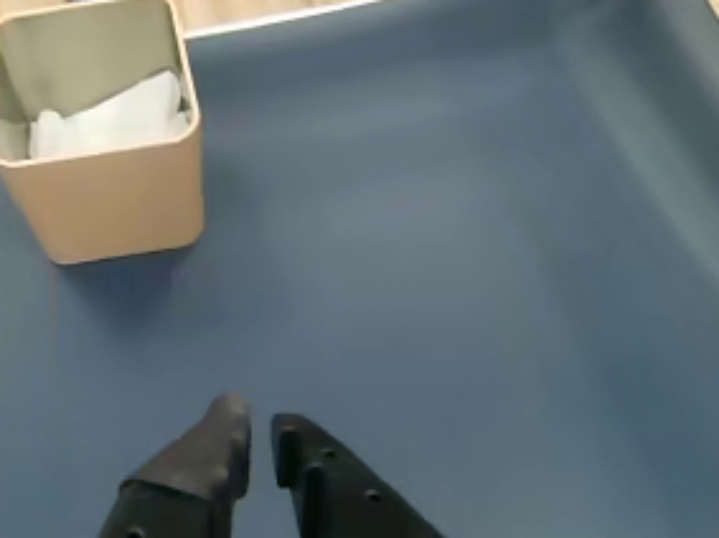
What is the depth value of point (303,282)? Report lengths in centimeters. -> The camera is 30.6 centimeters from point (303,282).
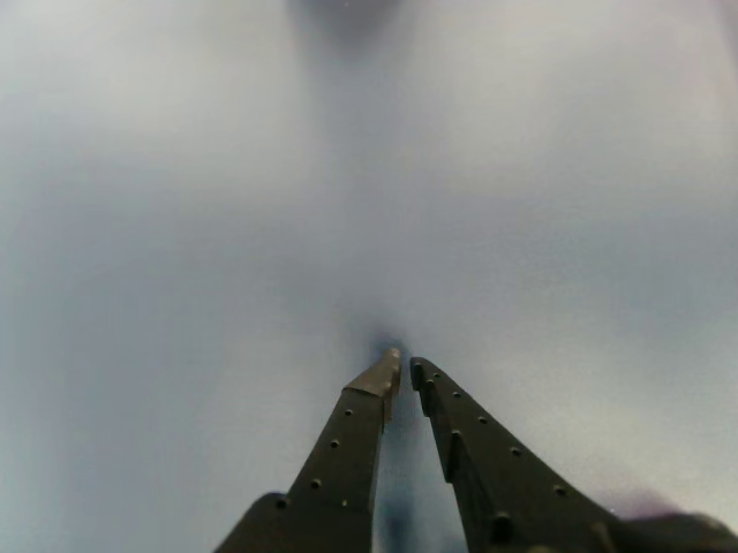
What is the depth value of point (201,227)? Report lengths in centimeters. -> The camera is 14.7 centimeters from point (201,227).
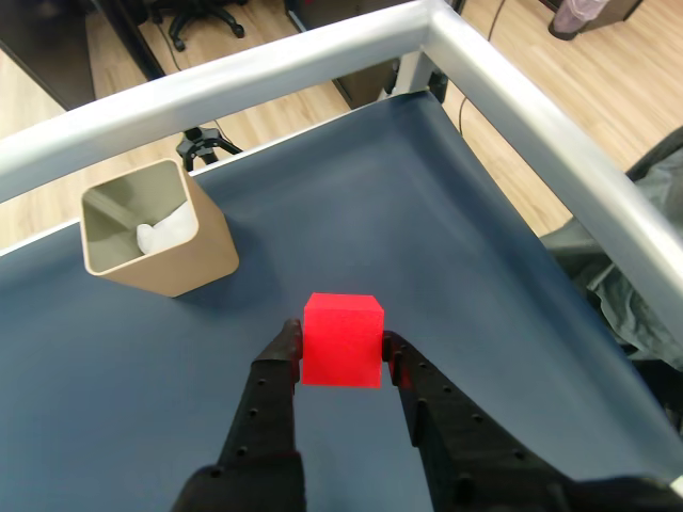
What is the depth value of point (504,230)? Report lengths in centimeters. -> The camera is 25.4 centimeters from point (504,230).
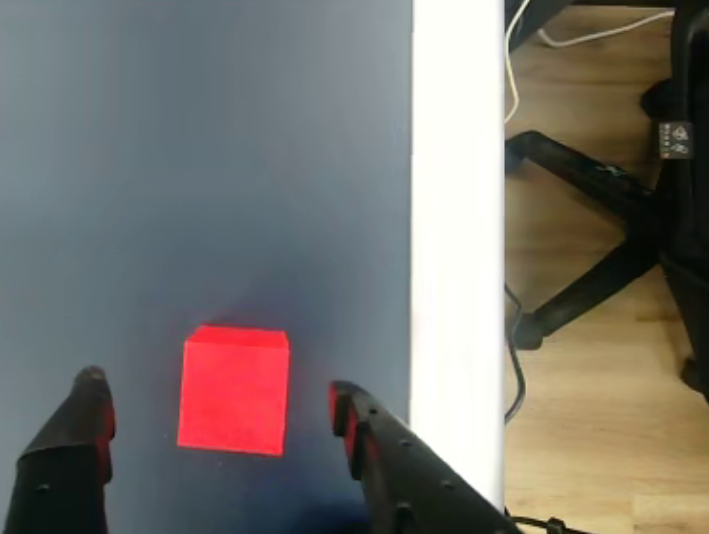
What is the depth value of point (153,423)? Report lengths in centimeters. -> The camera is 22.2 centimeters from point (153,423).
